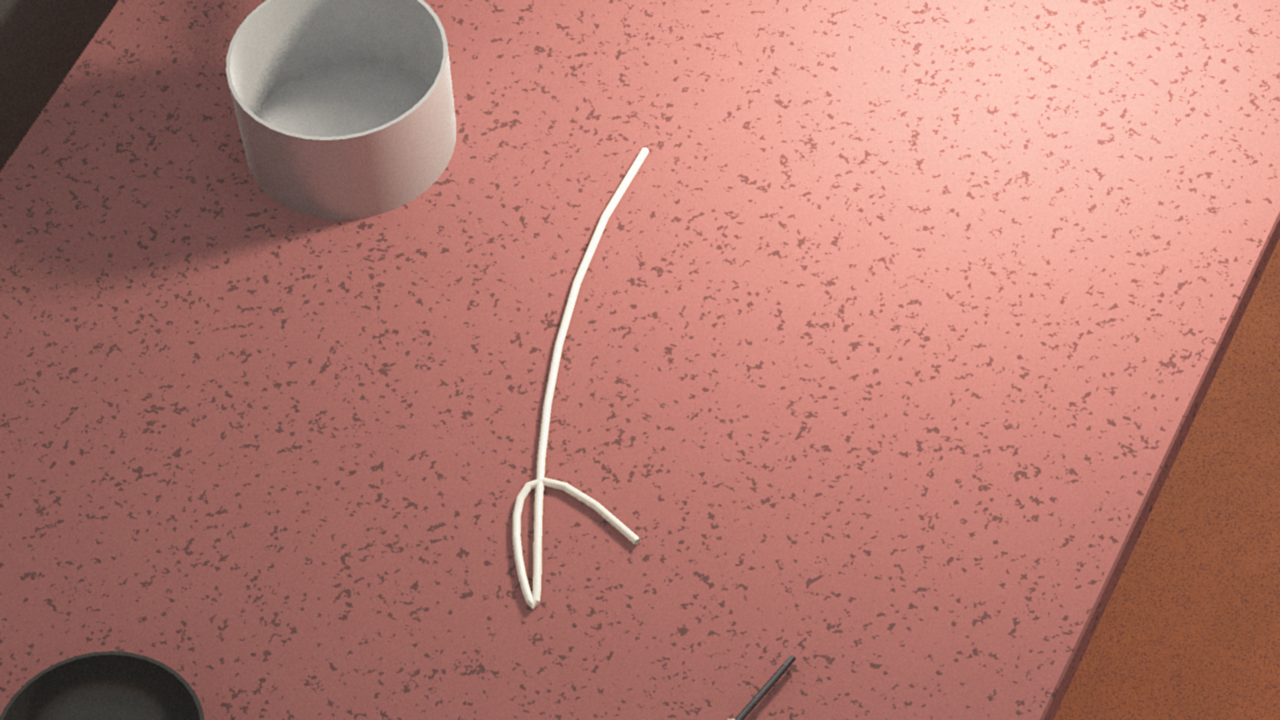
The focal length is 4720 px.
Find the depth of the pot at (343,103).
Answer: 3.69 m.
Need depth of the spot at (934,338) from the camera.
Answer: 3.51 m.
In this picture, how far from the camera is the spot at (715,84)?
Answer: 3.68 m.
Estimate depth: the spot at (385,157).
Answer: 3.57 m.
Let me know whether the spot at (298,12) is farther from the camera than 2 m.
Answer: Yes.
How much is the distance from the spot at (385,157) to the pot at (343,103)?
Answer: 0.13 m.
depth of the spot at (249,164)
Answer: 3.65 m.
